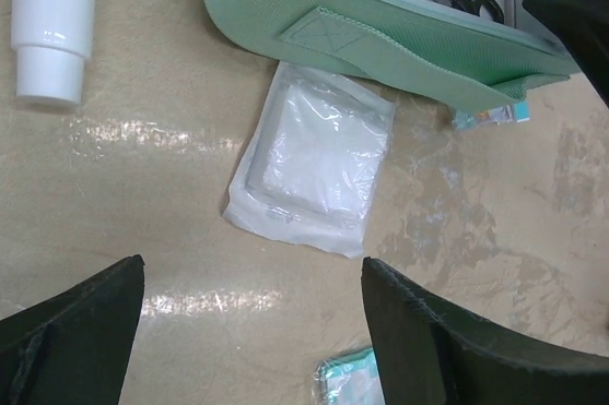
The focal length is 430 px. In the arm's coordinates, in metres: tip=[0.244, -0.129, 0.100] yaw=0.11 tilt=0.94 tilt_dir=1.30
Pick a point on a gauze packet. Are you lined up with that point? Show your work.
Gauze packet: at (312, 164)
Spot straight below the gripper: (181, 241)
Offset right in the picture ≈ 0.071 m
Offset up in the picture ≈ 0.042 m
Picture right, in the arm's axes = (cos(yaw), sin(yaw)) = (cos(0.11), sin(0.11)) = (0.994, 0.110)
Picture up, in the arm's axes = (-sin(yaw), cos(yaw)) = (-0.110, 0.994)
Move = offset right · picture right + offset up · picture up = 0.071 · (0.994, 0.110) + 0.042 · (-0.110, 0.994) = (0.066, 0.050) m
Target = tip + move = (0.244, -0.129) + (0.066, 0.050) = (0.310, -0.079) m
Length of the move = √(0.066² + 0.050²) = 0.083 m
Lined up (within 0.02 m)? 0.083 ≥ 0.02, so no
